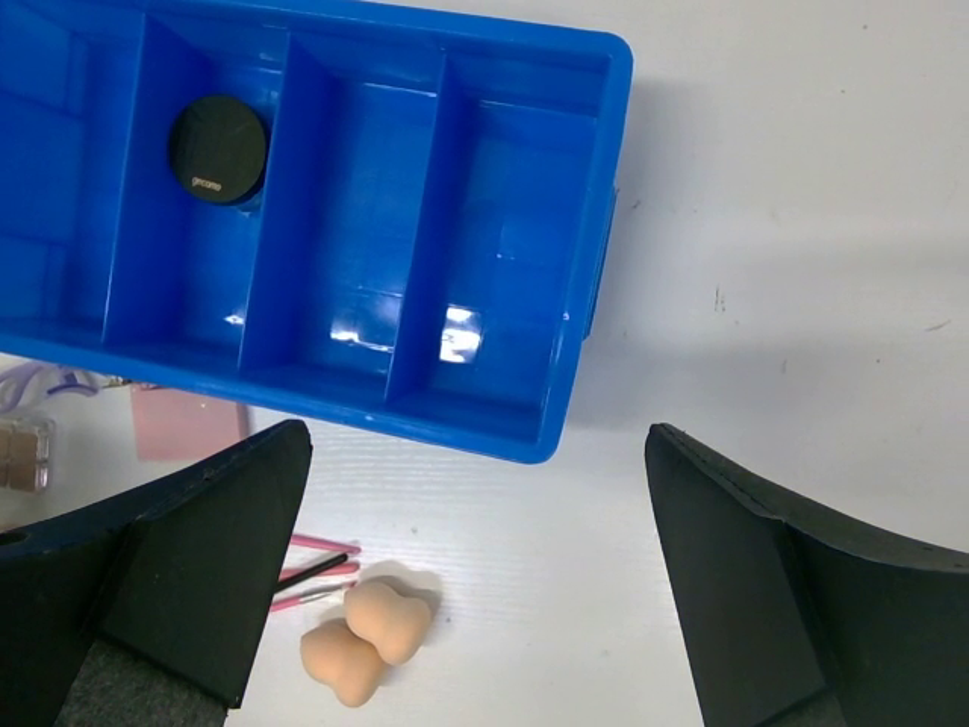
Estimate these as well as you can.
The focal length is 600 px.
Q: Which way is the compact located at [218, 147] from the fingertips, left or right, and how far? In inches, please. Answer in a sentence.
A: The left-right offset of the compact located at [218, 147] with respect to the end effector is 6.1 inches to the left.
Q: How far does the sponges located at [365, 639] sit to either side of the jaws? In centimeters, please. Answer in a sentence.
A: The left/right displacement of the sponges located at [365, 639] relative to the tool tip is 7.6 centimeters to the left.
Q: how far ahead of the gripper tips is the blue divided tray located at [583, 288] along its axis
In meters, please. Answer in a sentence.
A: The remaining forward travel before the fingers are even with the blue divided tray located at [583, 288] is 0.119 meters.
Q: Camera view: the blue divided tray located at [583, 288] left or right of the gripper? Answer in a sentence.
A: To bring the tool in line with the blue divided tray located at [583, 288], nudge it right.
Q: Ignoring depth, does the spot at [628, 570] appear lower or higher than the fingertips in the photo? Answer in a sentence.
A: The spot at [628, 570] is lower in the photo.
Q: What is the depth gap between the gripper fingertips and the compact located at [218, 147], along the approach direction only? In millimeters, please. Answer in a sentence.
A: In the pointing direction, the distance still to close between the jaws and the compact located at [218, 147] is 228 millimeters.
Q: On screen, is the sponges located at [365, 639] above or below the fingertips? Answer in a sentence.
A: In the picture, the sponges located at [365, 639] is below the fingertips.
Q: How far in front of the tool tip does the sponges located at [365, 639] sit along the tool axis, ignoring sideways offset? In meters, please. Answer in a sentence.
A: The fingertips would draw level with the sponges located at [365, 639] after a forward move of 0.020 meters.
